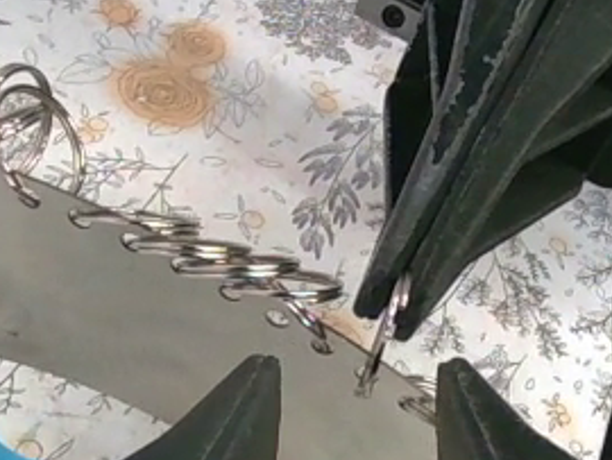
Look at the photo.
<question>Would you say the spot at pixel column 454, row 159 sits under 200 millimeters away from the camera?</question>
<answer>Yep.</answer>
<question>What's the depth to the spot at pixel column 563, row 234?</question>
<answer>415 millimeters.</answer>
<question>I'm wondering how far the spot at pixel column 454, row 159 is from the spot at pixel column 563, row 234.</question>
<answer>284 millimeters.</answer>
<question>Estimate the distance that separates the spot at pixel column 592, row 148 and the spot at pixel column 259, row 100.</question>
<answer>236 millimeters.</answer>
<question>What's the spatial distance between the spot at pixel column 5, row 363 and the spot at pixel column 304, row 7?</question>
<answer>261 millimeters.</answer>
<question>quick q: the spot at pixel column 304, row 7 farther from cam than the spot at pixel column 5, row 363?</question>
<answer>Yep.</answer>
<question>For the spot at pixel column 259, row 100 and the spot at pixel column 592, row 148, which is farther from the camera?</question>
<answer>The spot at pixel column 259, row 100.</answer>
